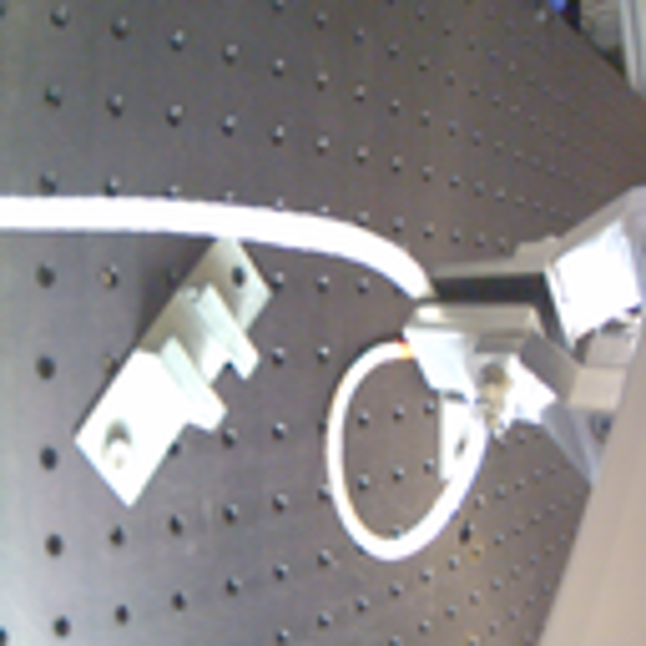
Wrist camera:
Estimate the real-world distance between the fixture seen at (179, 365) and the spot at pixel (310, 618). Round it.
=> 0.12 m
Camera distance of the fixture seen at (179, 365)? Round it.
=> 0.18 m
Say whether the spot at pixel (234, 254) sits closer to the lens than the spot at pixel (381, 52) does.
=> yes
Which of the spot at pixel (143, 47) and the spot at pixel (254, 461) is at the front, depth-wise?
=> the spot at pixel (143, 47)
From where this photo was taken, how far away is the spot at pixel (608, 118)? Round it.
=> 0.46 m
I want to know how far the spot at pixel (345, 431) is from the camera. Round it.
=> 0.25 m
What is the distance between the camera and the spot at pixel (310, 618)? Round it.
=> 0.24 m
Let me check the distance from the spot at pixel (234, 254) to the spot at pixel (254, 461). Round it.
=> 0.07 m
